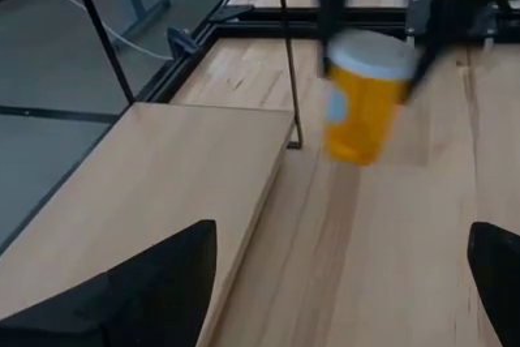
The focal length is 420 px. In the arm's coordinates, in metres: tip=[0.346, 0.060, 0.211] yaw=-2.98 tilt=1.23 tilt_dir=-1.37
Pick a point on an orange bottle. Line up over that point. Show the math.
Orange bottle: pixel (372, 58)
Going straight down, the gripper lands: below the image
Offset right in the image ~ 0.019 m
Offset up in the image ~ 0.133 m
Image right, in the arm's axes = (cos(yaw), sin(yaw)) = (cos(-2.98), sin(-2.98)) = (-0.987, -0.161)
Image up, in the arm's axes = (-sin(yaw), cos(yaw)) = (0.161, -0.987)
Move = offset right * image right + offset up * image up = 0.019 * (-0.987, -0.161) + 0.133 * (0.161, -0.987) = (0.003, -0.134) m
Target = tip + move = (0.346, 0.060) + (0.003, -0.134) = (0.349, -0.074) m
Length of the move = sqrt(0.003**2 + (-0.134)**2) = 0.134 m
Already lined up (within 0.02 m)? 0.134 >= 0.02, so no
